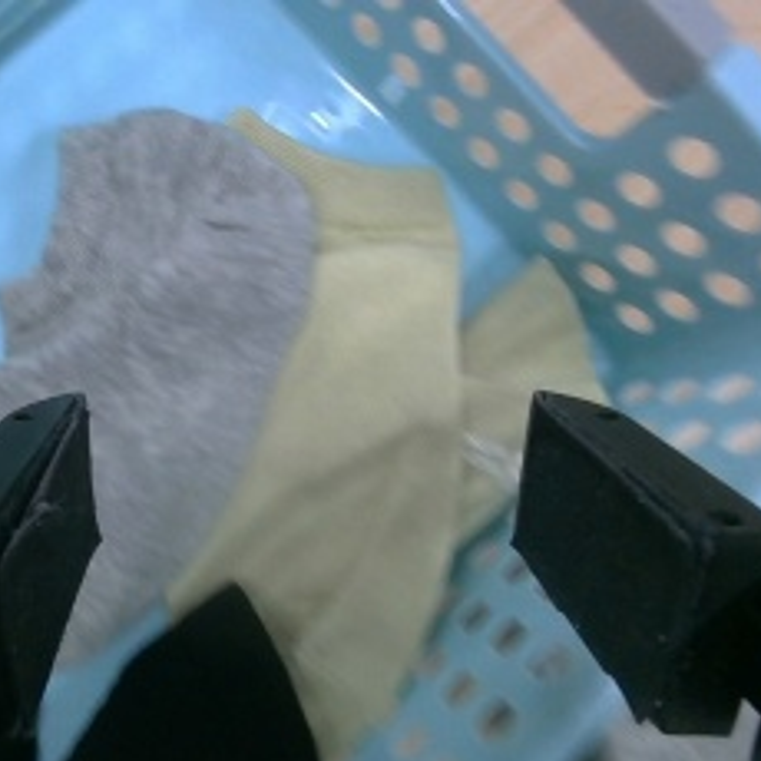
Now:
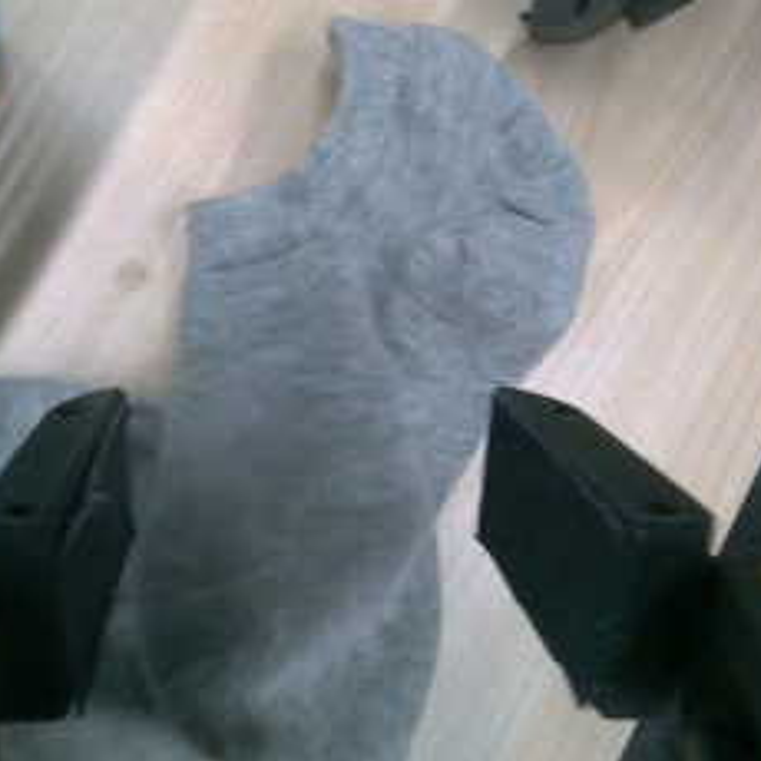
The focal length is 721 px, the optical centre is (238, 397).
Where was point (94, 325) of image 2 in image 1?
hidden
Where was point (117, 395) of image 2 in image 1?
on the gripper
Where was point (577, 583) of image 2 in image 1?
on the gripper
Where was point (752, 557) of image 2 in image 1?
on the gripper
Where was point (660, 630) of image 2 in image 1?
on the gripper
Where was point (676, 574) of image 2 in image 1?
on the gripper
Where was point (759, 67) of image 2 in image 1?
out of view
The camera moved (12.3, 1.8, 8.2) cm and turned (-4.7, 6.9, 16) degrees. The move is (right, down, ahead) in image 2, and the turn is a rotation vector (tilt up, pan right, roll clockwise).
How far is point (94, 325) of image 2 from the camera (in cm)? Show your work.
In image 1: hidden, so can't triangulate
Depth by eye: about 14.3 cm
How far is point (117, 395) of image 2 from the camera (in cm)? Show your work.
In image 1: it moves with the camera, so can't triangulate
Depth by eye: about 9.8 cm
